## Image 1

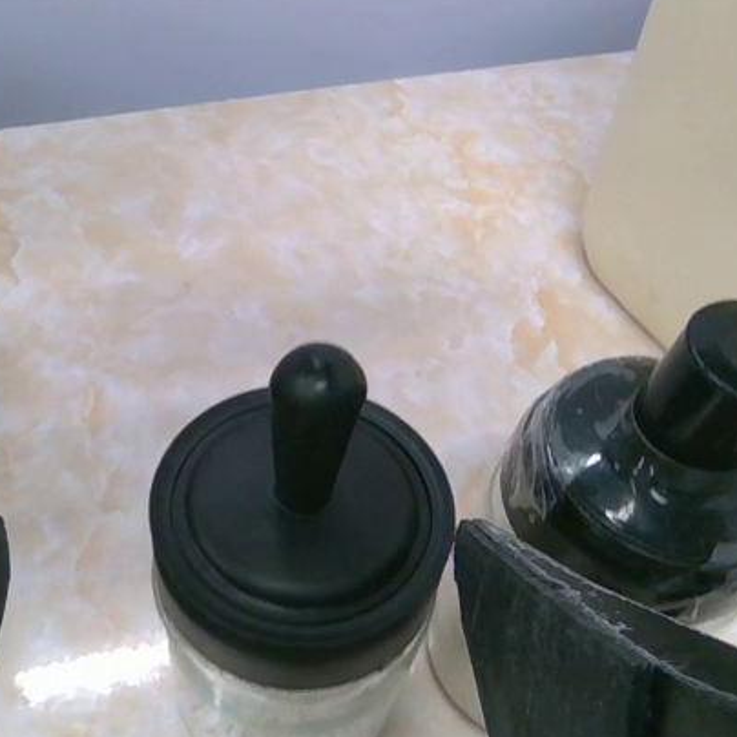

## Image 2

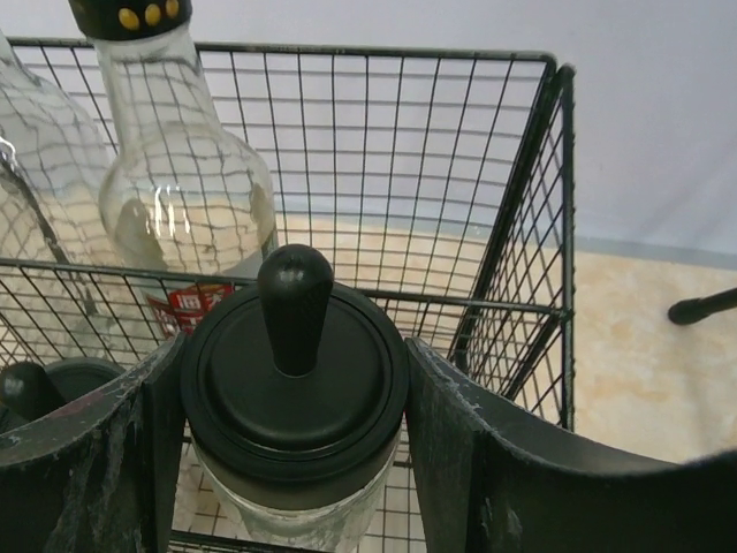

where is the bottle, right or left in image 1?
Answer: right
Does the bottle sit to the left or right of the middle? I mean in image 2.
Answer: left
